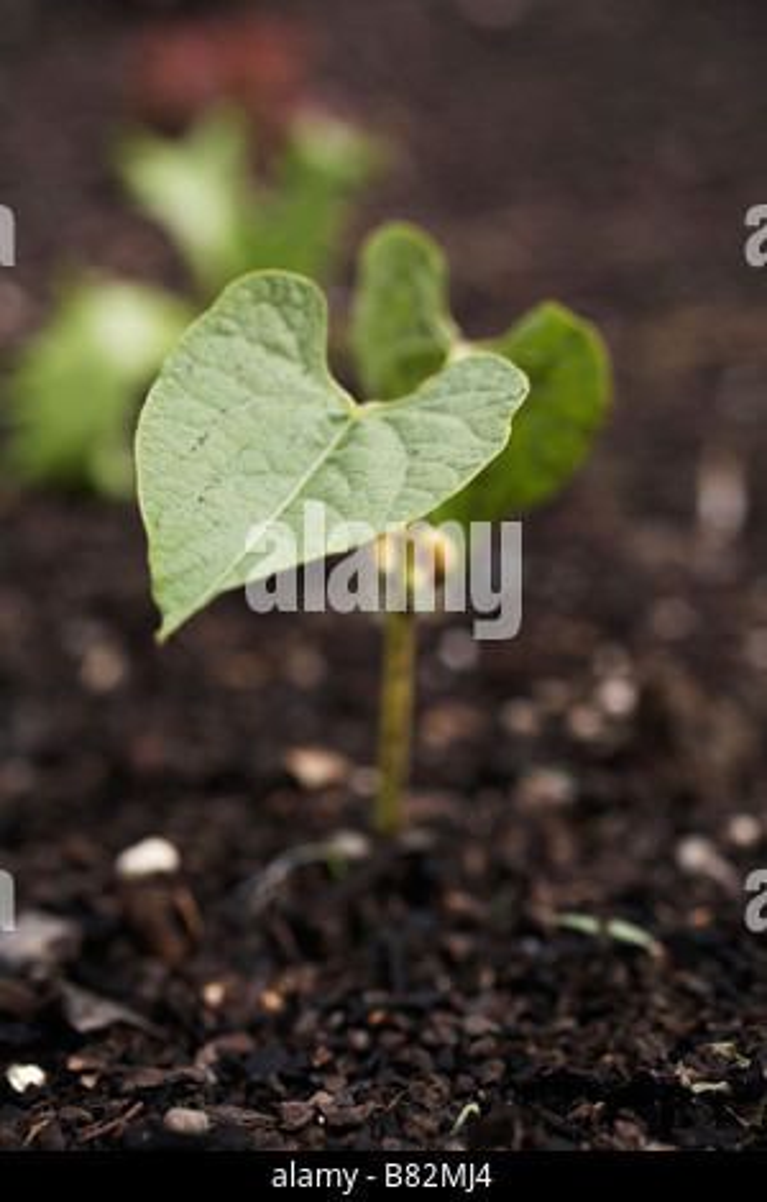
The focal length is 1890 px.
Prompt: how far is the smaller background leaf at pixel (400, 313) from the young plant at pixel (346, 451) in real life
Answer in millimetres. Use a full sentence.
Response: Between the young plant at pixel (346, 451) and the smaller background leaf at pixel (400, 313), the distance is 60 mm.

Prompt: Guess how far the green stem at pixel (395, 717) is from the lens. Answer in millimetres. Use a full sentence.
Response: The estimated depth of the green stem at pixel (395, 717) from the camera is 333 mm.

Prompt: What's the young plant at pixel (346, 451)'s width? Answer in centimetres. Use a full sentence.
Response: The real width of the young plant at pixel (346, 451) is roughly 8.0 cm.

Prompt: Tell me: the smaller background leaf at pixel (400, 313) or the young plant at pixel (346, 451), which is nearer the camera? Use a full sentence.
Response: Of the smaller background leaf at pixel (400, 313) and the young plant at pixel (346, 451), the shallower in depth is the young plant.

